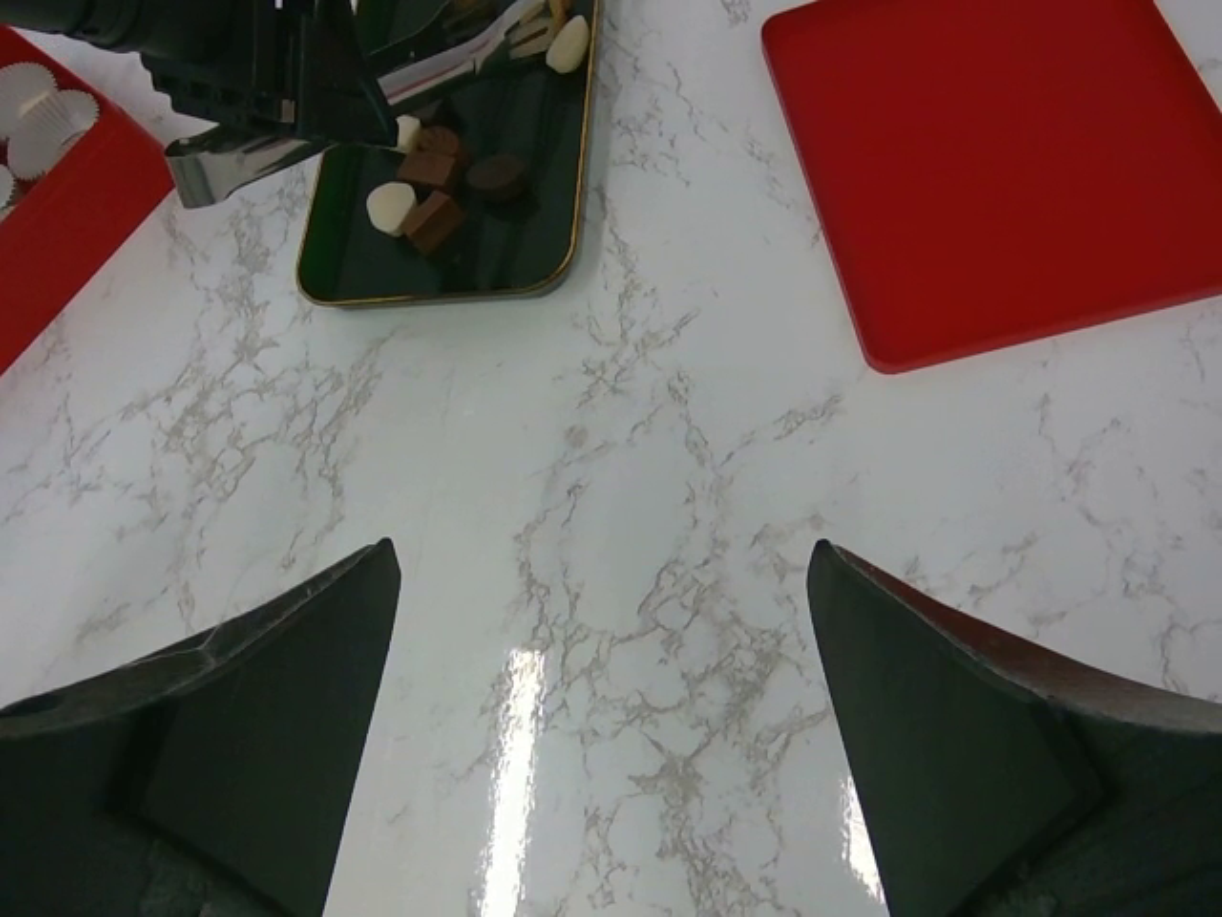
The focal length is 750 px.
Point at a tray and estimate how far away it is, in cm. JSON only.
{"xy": [510, 249], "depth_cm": 45.4}
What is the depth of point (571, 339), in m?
0.429
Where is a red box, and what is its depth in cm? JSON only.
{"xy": [90, 201], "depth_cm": 50.7}
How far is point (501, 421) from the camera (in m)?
0.423
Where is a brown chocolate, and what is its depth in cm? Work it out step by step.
Pixel: (434, 220)
Edges: (412, 242), (453, 201)
Apparent size = √((453 − 412)² + (242 − 201)²) = 58 px
Real size ≈ 3.5 cm
Distance from the camera = focal length × real size / apparent size = 750 × 3.5 / 58 = 45.3 cm
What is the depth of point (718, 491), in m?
0.381
